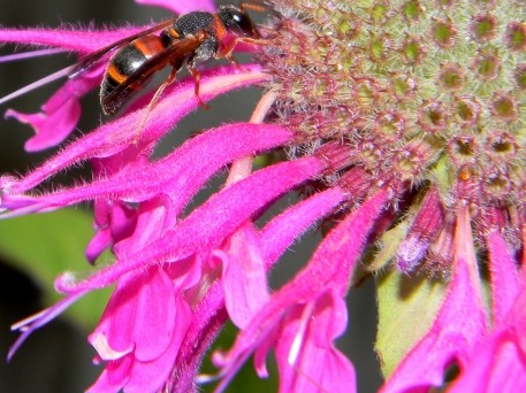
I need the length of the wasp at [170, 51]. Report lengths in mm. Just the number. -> 13
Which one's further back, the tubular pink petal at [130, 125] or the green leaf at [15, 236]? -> green leaf
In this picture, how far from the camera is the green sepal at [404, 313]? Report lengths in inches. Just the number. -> 3.1
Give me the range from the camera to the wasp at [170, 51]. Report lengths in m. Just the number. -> 0.082
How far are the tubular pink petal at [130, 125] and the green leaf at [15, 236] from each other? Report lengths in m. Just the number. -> 0.033
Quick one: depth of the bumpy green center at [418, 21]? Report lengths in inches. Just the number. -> 3.2
